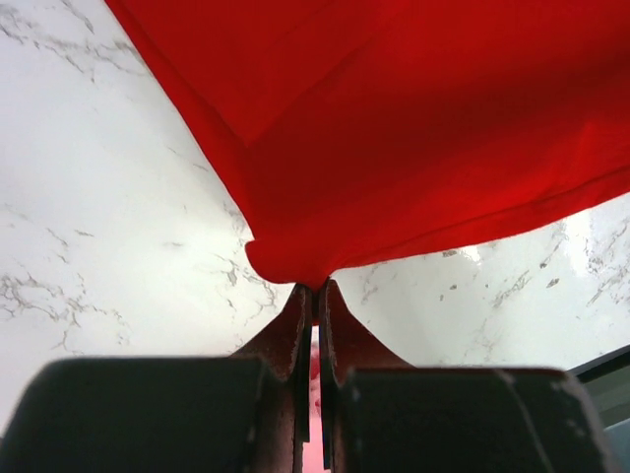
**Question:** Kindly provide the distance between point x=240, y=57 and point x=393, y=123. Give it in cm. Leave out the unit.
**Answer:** 8.0

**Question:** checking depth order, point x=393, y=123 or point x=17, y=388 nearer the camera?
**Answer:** point x=393, y=123

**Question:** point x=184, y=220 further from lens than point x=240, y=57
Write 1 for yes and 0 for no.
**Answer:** 1

